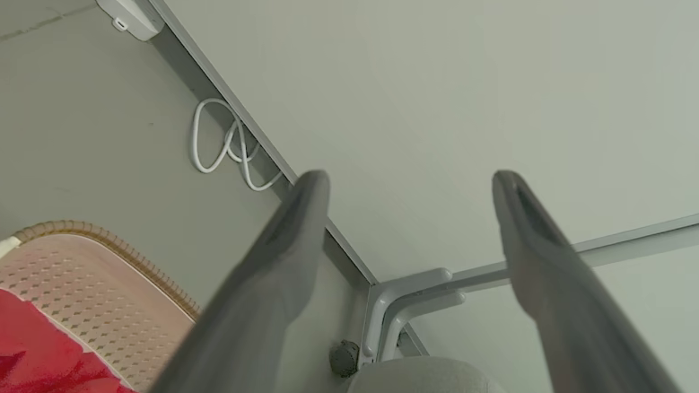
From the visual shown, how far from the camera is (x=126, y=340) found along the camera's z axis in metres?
0.520

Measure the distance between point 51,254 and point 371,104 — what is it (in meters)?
0.447

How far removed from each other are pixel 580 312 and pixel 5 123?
639mm

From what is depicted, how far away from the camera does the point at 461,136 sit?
70.6 centimetres

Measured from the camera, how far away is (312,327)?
2.927ft

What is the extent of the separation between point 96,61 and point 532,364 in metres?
1.098

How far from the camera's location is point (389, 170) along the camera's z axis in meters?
0.788

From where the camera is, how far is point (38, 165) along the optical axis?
0.556 meters

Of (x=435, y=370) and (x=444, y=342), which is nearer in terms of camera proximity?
(x=435, y=370)

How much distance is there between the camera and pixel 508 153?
2.319ft

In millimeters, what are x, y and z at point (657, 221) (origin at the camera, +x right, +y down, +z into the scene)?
(564, 50, 730)

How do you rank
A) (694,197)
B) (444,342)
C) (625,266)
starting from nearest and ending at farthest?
(694,197), (625,266), (444,342)

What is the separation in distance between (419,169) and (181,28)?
43.9 centimetres

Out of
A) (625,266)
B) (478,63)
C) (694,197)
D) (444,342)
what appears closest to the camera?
(478,63)

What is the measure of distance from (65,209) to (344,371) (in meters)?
0.570

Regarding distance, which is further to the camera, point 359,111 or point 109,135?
point 359,111

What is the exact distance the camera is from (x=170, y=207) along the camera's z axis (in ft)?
2.283

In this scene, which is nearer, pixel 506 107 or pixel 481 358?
pixel 506 107

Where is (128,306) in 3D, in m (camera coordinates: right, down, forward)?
(-0.218, 0.109, 0.491)

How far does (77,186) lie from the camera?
0.590 metres

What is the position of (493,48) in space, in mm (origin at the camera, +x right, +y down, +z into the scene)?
(207, -214, 597)

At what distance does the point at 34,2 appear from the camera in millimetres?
594

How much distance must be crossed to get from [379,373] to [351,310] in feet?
0.965
